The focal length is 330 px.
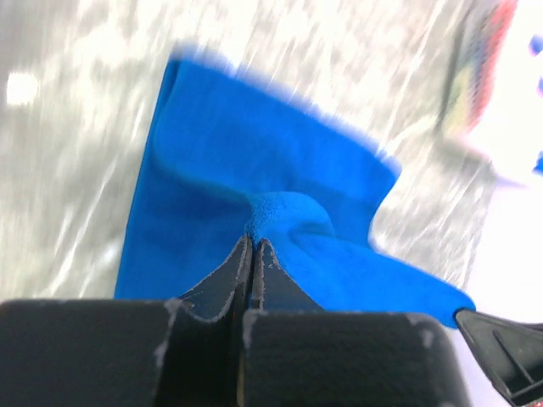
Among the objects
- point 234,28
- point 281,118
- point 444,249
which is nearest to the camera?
point 234,28

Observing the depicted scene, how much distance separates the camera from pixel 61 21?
8.79 inches

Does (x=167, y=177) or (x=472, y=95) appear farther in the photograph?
(x=472, y=95)

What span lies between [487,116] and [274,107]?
30.8cm

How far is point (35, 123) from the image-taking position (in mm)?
227

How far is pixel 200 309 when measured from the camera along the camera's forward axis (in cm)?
7.2

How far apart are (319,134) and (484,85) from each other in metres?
0.263

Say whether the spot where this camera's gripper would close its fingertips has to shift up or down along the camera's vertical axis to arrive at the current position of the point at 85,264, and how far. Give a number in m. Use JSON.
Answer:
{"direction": "down", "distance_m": 0.029}

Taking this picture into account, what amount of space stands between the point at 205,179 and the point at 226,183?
21 millimetres

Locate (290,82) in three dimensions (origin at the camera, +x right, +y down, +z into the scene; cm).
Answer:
(2.1, -12.6, 34.0)

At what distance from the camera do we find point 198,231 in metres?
0.299

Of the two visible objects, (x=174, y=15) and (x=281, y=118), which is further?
(x=281, y=118)

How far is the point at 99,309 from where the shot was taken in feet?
0.110

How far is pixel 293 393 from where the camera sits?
0.095 feet

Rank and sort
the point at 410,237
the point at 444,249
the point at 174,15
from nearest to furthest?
the point at 174,15, the point at 410,237, the point at 444,249

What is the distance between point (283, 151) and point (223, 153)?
6.7 cm

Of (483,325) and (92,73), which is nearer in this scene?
(92,73)

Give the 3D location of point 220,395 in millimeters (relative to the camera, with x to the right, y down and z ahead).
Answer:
(-10, 37, 65)

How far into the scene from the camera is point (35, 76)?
0.727ft

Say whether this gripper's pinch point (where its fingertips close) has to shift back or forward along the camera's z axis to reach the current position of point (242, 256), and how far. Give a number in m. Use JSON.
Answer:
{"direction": "back", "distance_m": 0.033}

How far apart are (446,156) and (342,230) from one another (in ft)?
0.859

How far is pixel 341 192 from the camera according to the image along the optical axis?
15.93 inches

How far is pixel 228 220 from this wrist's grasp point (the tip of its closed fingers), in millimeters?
155

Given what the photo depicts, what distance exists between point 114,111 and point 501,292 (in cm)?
76.6

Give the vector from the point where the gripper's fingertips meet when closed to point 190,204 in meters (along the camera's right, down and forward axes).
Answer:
(-0.065, -0.018, 0.145)

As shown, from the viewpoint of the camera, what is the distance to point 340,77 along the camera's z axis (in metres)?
0.377

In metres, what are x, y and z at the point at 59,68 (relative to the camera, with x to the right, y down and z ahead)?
(-0.146, -0.095, 0.228)
